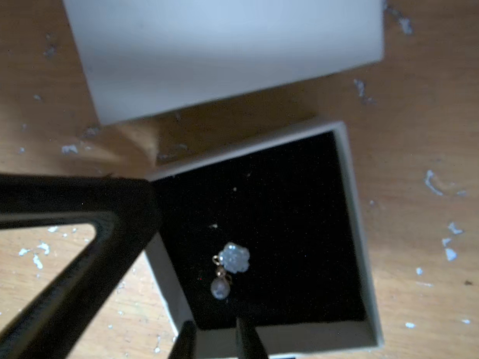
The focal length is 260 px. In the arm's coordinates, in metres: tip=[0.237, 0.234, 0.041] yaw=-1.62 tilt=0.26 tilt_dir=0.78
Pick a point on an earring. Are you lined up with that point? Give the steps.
Earring: at (232, 266)
Going straight down, the gripper lands at: (216, 305)
Offset right in the image ≈ 0.007 m
Offset up in the image ≈ 0.018 m
Image right, in the arm's axes = (cos(yaw), sin(yaw)) = (cos(-1.62), sin(-1.62)) = (-0.049, -0.999)
Image up, in the arm's axes = (-sin(yaw), cos(yaw)) = (0.999, -0.049)
Move = offset right * image right + offset up * image up = 0.007 * (-0.049, -0.999) + 0.018 * (0.999, -0.049) = (0.018, -0.008) m
New position = tip + move = (0.237, 0.234) + (0.018, -0.008) = (0.255, 0.226) m
Distance to move = sqrt(0.018^2 + (-0.008)^2) = 0.01970 m
Lined up (within 0.02 m)? 0.01970 < 0.02, so yes
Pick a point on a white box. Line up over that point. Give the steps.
White box: at (191, 29)
Going straight down, the gripper lands at: (216, 305)
Offset right in the image ≈ -0.005 m
Offset up in the image ≈ 0.093 m
Image right, in the arm's axes = (cos(yaw), sin(yaw)) = (cos(-1.62), sin(-1.62)) = (-0.049, -0.999)
Image up, in the arm's axes = (-sin(yaw), cos(yaw)) = (0.999, -0.049)
Move = offset right * image right + offset up * image up = -0.005 * (-0.049, -0.999) + 0.093 * (0.999, -0.049) = (0.093, 0.000) m
New position = tip + move = (0.237, 0.234) + (0.093, 0.000) = (0.330, 0.234) m
Distance to move = sqrt(0.093^2 + 0.000^2) = 0.093 m
Lined up already (within 0.02 m)? 0.093 >= 0.02, so no
